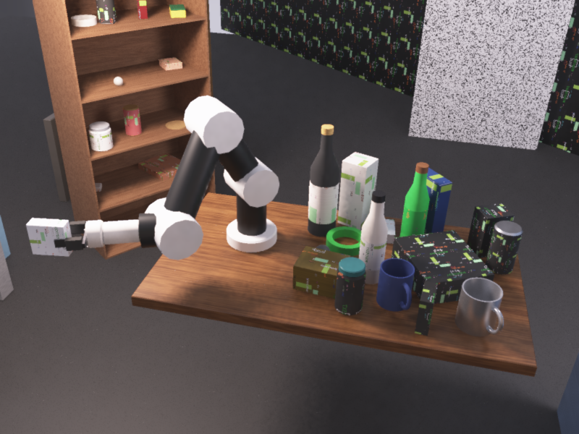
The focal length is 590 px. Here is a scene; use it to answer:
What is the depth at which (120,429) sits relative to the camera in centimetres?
181.3

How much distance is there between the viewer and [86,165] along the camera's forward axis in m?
2.370

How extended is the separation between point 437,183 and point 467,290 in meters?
0.307

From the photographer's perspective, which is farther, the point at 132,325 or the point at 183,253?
the point at 132,325

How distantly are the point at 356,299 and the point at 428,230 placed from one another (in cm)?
37.4

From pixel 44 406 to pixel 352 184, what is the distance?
121.2 centimetres

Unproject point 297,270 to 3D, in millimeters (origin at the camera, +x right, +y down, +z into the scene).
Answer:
(19, 124, 1361)

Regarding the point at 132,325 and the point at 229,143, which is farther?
the point at 132,325

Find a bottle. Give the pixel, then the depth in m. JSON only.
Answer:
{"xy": [374, 238], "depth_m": 1.348}

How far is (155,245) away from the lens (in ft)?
4.268

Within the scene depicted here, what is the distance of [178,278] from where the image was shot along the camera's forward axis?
141.8cm

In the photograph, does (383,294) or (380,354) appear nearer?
(383,294)

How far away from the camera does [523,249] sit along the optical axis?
8.930 feet

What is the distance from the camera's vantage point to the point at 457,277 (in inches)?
52.79

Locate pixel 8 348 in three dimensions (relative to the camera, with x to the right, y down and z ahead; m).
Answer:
(-0.997, 0.466, 2.099)

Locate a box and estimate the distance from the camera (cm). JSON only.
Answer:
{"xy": [47, 236], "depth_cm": 126.1}

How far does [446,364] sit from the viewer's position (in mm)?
2079

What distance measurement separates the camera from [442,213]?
1528 mm

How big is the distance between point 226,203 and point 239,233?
0.223 meters
